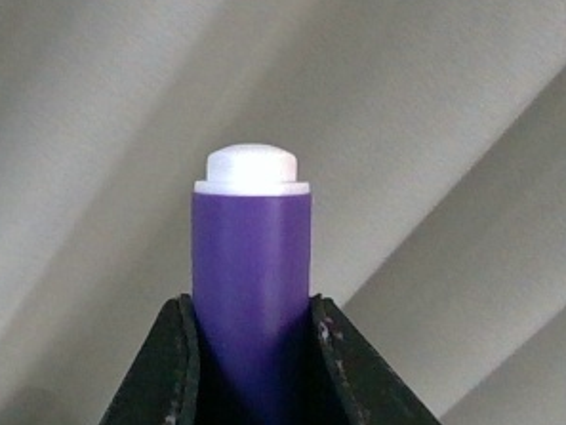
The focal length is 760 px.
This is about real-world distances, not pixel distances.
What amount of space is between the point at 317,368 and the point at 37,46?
0.977ft

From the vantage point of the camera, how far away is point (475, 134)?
397 millimetres

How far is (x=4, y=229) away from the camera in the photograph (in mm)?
375

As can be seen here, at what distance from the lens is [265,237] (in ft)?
0.297

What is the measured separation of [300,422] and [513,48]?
31.8 cm

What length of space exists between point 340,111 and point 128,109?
117 millimetres

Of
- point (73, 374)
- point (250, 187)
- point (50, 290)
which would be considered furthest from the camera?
point (73, 374)

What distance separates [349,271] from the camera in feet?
1.442

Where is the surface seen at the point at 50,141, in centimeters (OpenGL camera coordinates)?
(-11.2, 3.4, -35.5)

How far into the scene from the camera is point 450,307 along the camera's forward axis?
50.8 centimetres

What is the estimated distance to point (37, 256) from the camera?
383 mm

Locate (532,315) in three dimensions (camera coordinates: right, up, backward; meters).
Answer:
(0.153, -0.063, -0.502)

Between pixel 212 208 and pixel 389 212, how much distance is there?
1.102ft

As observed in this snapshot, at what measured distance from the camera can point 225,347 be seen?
0.297ft

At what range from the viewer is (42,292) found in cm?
40.3

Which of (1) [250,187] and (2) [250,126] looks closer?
(1) [250,187]

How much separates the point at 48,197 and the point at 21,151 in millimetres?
26

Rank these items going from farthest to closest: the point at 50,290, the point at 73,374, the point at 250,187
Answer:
the point at 73,374
the point at 50,290
the point at 250,187

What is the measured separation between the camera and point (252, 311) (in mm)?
90

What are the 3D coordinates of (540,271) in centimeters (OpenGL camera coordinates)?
(15.3, -3.5, -48.7)

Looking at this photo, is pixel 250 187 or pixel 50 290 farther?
pixel 50 290

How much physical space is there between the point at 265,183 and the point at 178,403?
0.029 m
